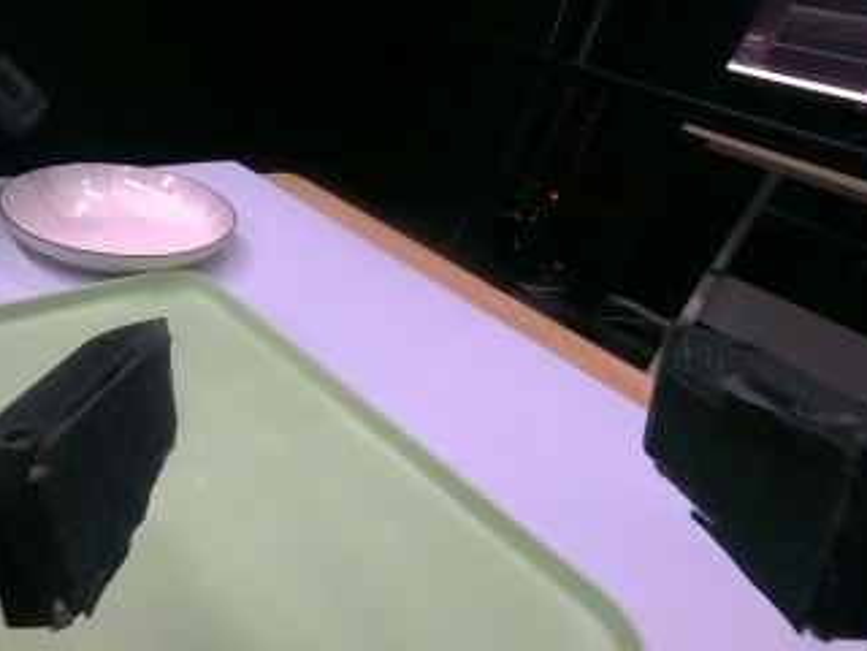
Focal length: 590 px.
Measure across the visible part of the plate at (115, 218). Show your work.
True size ≈ 17.6 cm
Opposite edges: (6, 217), (234, 217)
Size in the image = 234 - 6 = 228 px
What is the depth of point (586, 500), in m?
0.350
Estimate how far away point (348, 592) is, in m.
0.260
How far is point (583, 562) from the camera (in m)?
0.309
